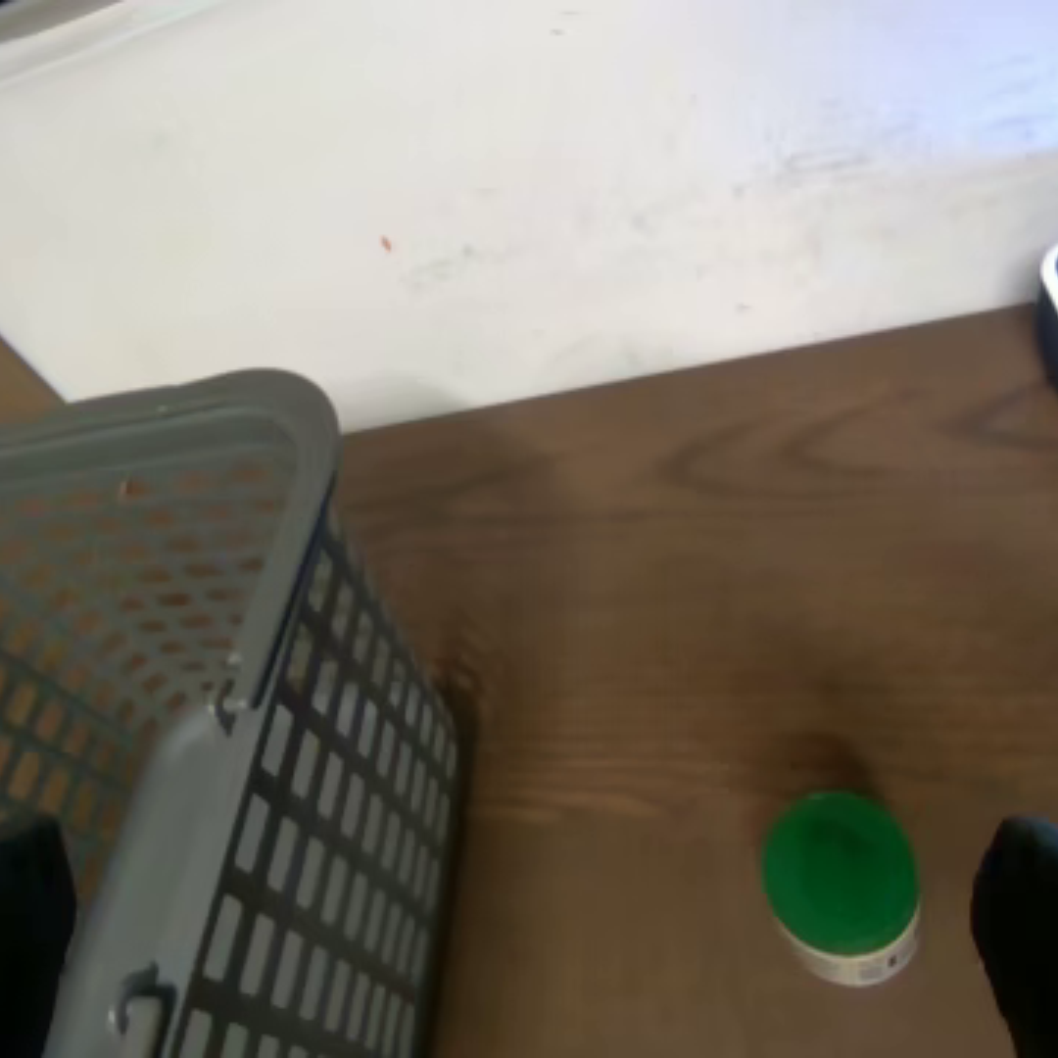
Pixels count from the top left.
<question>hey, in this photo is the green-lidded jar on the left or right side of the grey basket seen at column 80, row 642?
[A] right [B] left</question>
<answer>A</answer>
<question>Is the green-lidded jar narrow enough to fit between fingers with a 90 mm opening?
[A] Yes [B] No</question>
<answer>A</answer>
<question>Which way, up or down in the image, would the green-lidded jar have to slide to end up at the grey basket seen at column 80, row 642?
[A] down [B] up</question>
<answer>B</answer>
